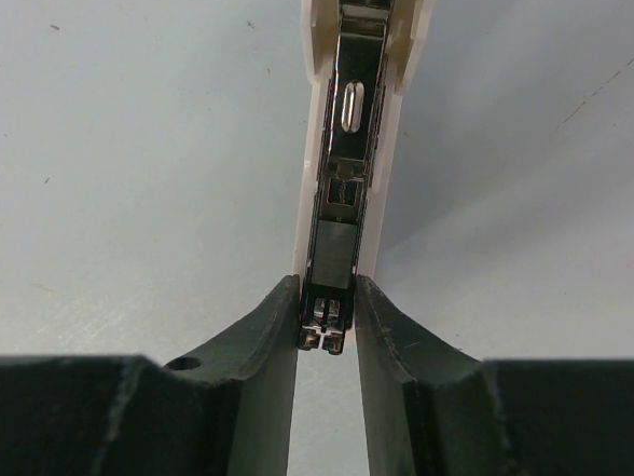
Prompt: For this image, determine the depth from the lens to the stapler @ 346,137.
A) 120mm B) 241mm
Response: A

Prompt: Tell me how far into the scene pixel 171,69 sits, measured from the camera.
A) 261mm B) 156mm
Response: B

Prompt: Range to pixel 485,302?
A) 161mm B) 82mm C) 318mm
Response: A

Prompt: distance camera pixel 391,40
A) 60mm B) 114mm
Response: B

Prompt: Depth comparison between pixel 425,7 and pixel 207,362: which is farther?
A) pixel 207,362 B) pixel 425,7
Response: B

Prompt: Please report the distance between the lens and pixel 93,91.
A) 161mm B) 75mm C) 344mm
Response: A

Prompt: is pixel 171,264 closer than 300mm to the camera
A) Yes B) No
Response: A

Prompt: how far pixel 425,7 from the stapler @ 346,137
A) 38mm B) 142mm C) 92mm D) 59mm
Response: A

